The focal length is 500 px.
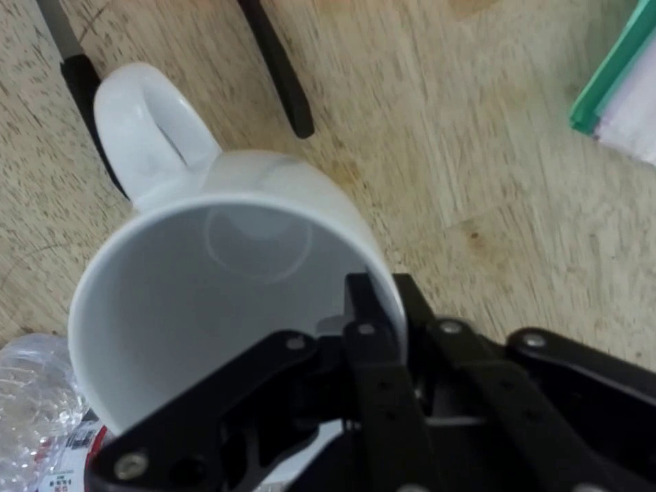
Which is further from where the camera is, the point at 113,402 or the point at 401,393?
the point at 113,402

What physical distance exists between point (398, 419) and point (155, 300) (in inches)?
5.26

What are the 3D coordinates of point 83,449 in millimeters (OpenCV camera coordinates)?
(-140, 117, 277)

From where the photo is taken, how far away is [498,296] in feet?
0.898

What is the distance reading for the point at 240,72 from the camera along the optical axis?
0.225 metres

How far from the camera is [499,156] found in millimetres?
239

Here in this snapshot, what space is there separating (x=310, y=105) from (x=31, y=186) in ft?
0.509

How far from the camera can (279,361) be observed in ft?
0.367

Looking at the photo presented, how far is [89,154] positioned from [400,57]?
0.518ft

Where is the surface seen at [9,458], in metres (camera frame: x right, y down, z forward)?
(-0.163, 0.109, 0.244)

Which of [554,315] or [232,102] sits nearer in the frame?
[232,102]

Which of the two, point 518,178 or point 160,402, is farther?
point 518,178

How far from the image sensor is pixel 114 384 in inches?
6.22

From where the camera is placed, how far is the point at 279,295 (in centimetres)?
24.0

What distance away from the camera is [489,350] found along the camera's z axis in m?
0.119

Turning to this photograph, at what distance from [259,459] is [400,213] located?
16.7cm

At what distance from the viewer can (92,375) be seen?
0.486 ft
